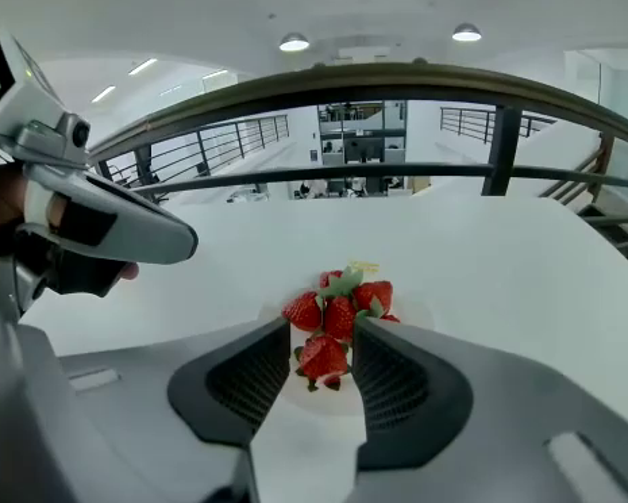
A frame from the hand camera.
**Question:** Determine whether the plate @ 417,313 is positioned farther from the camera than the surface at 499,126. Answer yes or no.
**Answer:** No.

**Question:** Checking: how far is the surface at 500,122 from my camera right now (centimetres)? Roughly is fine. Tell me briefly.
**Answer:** 31cm or so.

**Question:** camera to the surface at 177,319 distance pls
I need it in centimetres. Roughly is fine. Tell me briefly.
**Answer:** Looks like 20cm.

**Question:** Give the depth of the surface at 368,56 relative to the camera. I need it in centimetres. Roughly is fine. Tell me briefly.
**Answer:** Its depth is about 368cm.

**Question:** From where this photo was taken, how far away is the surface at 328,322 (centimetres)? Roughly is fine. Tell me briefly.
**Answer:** Roughly 16cm from the viewpoint.

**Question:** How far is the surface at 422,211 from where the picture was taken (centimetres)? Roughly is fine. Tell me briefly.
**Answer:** Estimated at 31cm.

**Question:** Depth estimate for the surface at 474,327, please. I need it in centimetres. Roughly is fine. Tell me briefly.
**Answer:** It's roughly 15cm from the lens.

